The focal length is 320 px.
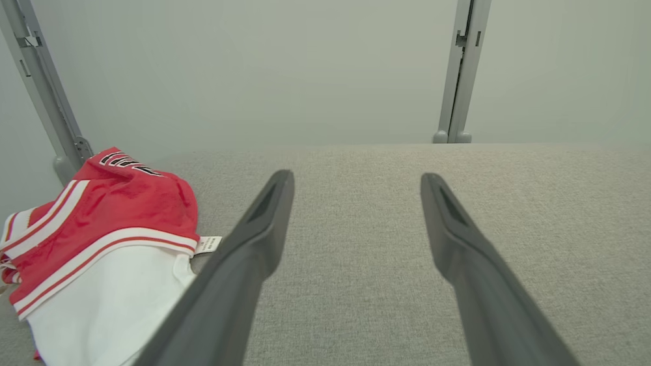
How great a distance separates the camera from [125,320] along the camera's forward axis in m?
0.233

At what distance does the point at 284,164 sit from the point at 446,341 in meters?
0.301

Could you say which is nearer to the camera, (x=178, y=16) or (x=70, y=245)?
(x=70, y=245)

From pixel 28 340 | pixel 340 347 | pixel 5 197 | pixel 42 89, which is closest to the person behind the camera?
pixel 340 347

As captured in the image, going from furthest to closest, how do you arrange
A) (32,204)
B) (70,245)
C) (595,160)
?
(32,204)
(595,160)
(70,245)

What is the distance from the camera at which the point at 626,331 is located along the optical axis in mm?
226

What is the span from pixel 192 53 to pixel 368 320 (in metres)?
0.745

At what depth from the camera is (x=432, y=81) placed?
0.782 m

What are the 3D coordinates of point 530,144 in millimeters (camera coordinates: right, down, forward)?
(342, -63, 501)

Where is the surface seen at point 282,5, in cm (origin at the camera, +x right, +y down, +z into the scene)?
(-9.7, -39.9, 69.7)

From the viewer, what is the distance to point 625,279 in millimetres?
262

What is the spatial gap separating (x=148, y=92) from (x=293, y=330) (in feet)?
2.572

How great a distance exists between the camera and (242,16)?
71.2cm

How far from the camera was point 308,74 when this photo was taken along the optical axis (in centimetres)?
78.1

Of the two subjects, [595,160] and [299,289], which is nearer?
[299,289]

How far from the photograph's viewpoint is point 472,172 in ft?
1.371

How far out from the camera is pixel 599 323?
0.766 ft

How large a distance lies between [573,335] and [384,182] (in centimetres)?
23.5

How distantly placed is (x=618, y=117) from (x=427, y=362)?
0.996 metres

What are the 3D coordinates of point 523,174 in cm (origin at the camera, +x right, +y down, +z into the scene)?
(26.6, -1.2, 40.8)

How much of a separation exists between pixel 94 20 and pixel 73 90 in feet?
0.644

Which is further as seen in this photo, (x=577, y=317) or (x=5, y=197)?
(x=5, y=197)

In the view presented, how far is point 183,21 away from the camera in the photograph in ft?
2.366
